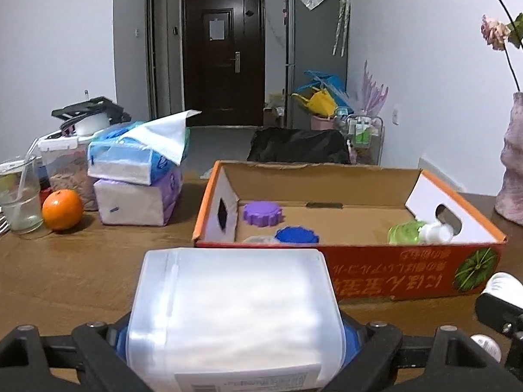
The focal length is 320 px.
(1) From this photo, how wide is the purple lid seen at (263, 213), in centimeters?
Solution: 5.4 centimeters.
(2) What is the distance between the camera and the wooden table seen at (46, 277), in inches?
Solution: 12.9 inches.
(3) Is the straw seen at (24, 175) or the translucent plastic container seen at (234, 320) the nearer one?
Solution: The translucent plastic container.
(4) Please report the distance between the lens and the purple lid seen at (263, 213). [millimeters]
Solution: 427 millimeters.
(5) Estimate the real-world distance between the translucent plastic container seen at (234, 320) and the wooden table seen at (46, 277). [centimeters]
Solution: 31.3 centimeters.
